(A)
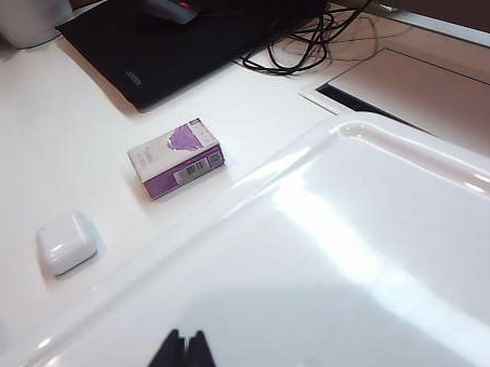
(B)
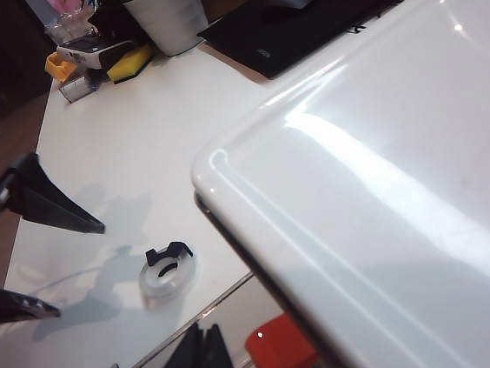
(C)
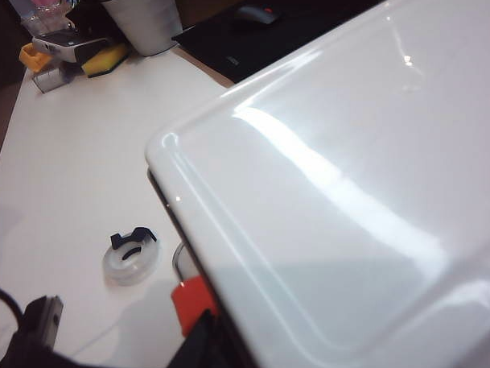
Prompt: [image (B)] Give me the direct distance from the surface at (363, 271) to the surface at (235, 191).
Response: 4.7 centimeters

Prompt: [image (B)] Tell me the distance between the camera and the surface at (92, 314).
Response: 35.3 centimeters

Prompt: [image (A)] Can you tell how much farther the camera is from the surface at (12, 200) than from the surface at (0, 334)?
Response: 12.6 centimeters

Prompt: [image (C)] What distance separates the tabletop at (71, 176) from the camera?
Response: 52.0 centimeters

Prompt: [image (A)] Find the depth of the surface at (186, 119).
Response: 51.8 centimeters

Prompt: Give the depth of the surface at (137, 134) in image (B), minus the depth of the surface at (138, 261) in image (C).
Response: 28.8 centimeters

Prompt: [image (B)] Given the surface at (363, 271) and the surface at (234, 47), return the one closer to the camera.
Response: The surface at (363, 271)

